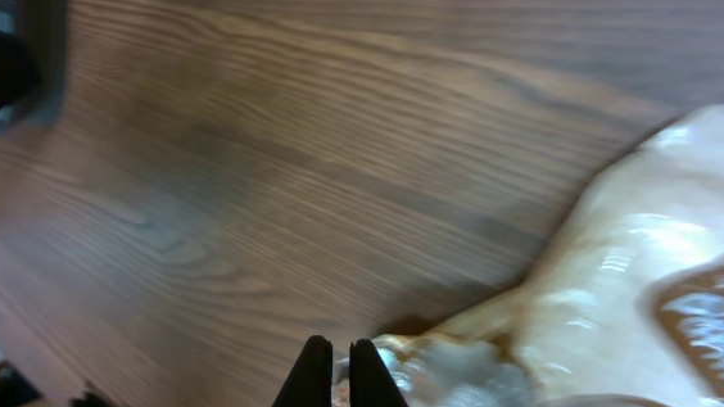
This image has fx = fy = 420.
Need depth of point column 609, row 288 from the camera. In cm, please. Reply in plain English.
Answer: The depth of point column 609, row 288 is 17.5 cm.
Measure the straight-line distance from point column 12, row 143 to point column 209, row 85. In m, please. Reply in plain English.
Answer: A straight line from point column 12, row 143 to point column 209, row 85 would be 0.294 m long.
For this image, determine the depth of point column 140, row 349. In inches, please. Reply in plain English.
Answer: From the lens, point column 140, row 349 is about 13.9 in away.
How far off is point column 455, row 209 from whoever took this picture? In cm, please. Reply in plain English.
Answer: The camera sees point column 455, row 209 at a depth of 21.2 cm.
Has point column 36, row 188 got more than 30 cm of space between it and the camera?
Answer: yes
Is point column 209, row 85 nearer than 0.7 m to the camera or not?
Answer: yes
